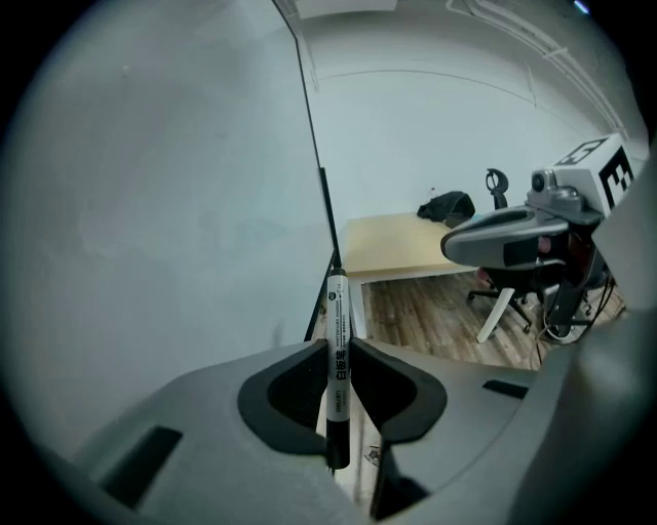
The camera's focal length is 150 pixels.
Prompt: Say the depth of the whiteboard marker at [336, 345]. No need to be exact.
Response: 11 cm

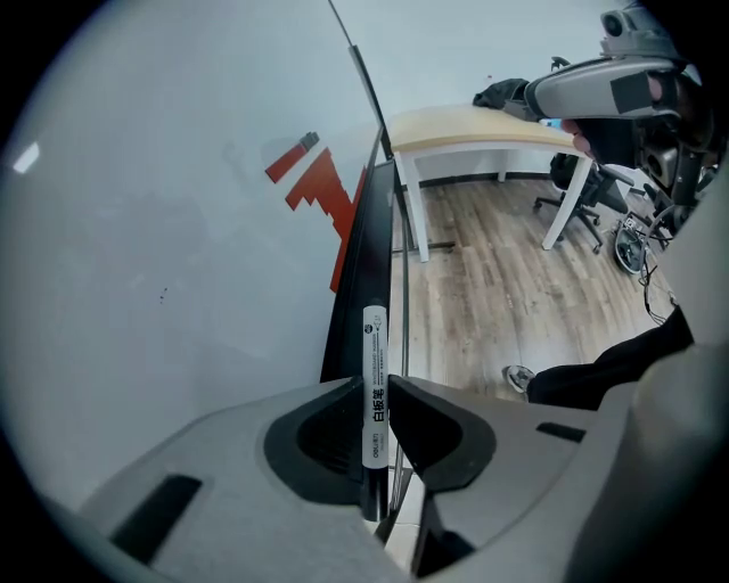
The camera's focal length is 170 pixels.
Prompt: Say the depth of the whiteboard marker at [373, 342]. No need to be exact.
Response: 11 cm

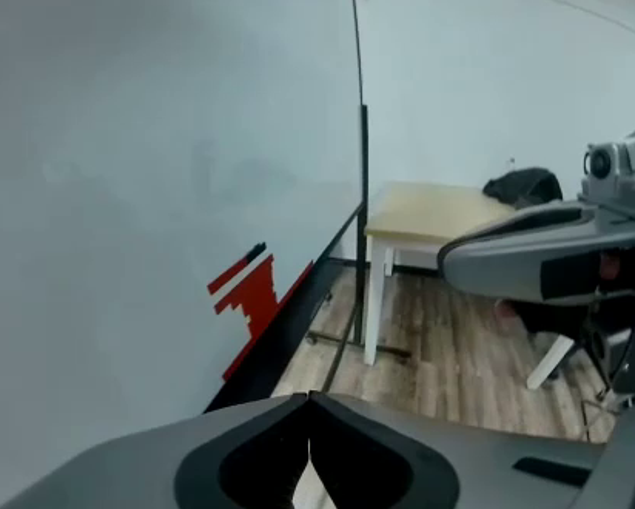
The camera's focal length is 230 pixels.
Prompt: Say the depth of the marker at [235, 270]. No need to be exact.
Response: 22 cm

